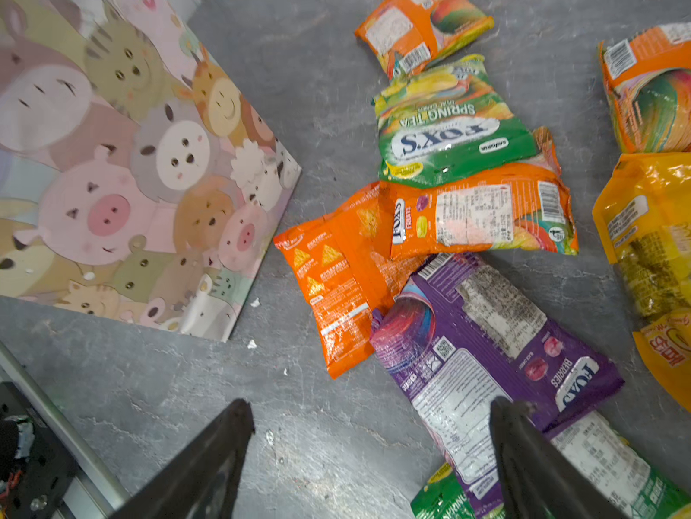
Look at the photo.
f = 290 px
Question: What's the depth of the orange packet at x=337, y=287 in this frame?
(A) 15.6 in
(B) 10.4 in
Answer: (B)

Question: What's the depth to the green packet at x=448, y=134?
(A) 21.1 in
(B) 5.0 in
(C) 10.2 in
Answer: (C)

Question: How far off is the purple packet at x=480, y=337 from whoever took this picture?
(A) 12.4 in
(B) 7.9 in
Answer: (B)

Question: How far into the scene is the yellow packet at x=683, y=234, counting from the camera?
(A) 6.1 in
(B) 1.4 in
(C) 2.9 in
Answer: (A)

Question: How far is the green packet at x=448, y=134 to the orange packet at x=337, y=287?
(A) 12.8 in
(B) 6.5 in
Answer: (B)

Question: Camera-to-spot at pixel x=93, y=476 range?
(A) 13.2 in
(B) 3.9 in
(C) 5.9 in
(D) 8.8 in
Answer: (A)

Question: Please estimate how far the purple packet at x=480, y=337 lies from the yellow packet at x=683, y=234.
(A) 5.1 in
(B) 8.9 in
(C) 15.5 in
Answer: (A)

